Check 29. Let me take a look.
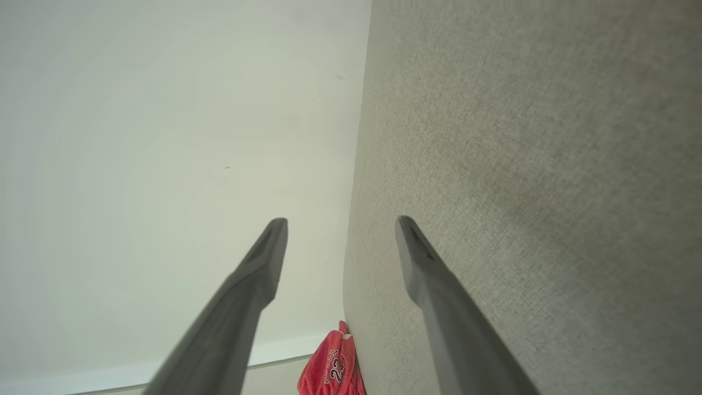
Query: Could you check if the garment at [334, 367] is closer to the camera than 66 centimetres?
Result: Yep.
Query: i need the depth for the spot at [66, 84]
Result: 42.2 centimetres.
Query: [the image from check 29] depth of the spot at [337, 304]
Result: 109.1 centimetres.
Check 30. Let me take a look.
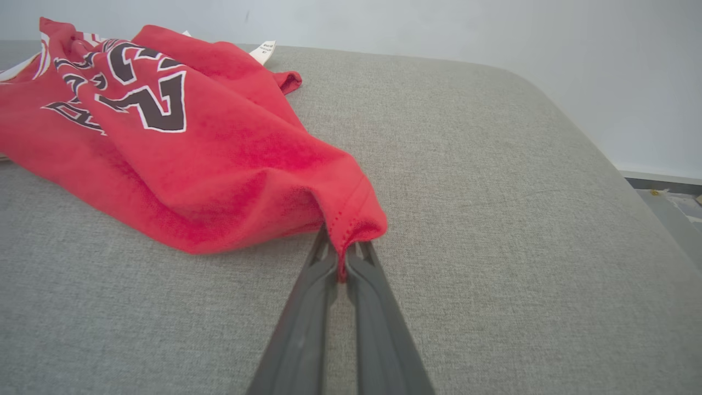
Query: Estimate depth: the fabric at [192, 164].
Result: 16.5 centimetres.
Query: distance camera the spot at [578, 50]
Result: 49.6 centimetres.
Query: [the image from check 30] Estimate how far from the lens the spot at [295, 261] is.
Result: 15.4 centimetres.
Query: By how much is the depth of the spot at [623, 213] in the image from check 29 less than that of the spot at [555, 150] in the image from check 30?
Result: 16.3 centimetres.
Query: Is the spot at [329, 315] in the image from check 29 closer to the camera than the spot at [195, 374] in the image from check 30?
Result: Nope.
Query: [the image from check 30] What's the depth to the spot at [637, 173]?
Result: 68.2 centimetres.
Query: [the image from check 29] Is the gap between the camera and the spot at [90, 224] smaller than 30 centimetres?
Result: Nope.
